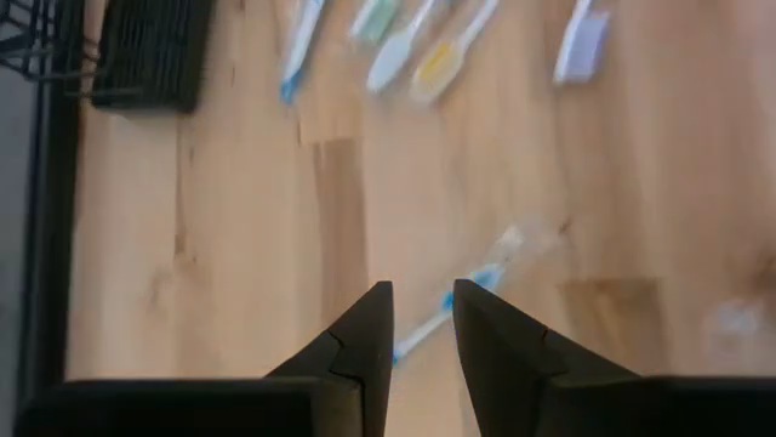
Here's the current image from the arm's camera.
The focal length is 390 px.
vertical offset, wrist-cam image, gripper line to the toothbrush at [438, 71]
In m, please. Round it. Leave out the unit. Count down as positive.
-0.06
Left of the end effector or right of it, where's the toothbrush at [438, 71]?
right
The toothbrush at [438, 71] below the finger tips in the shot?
no
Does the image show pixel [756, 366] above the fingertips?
no
